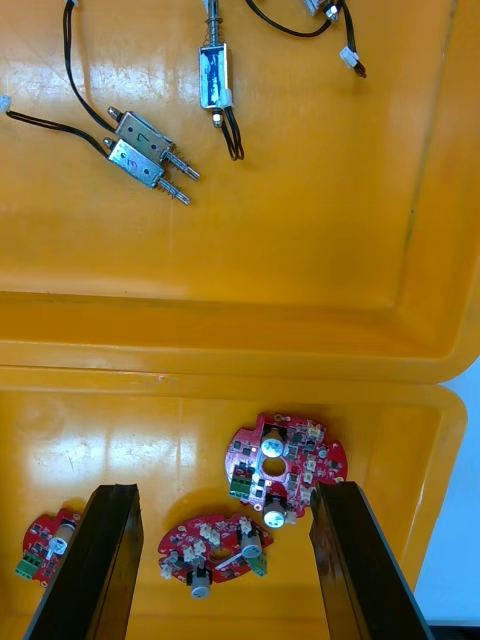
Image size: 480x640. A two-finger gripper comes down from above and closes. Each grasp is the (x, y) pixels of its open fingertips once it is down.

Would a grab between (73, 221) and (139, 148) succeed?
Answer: No

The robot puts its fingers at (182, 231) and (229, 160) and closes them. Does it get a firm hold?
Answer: No

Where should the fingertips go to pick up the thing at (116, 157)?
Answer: [[128, 194], [175, 119]]

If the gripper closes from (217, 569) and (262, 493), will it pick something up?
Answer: No

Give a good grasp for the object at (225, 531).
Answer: [[205, 499], [269, 564]]

